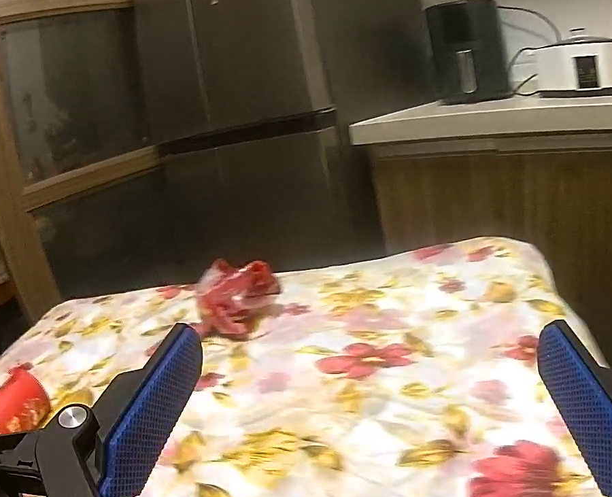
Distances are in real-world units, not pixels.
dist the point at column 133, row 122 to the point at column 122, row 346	114 cm
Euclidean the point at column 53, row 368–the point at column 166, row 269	110 cm
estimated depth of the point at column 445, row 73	105 cm
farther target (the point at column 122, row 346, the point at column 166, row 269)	the point at column 166, row 269
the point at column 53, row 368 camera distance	44 cm
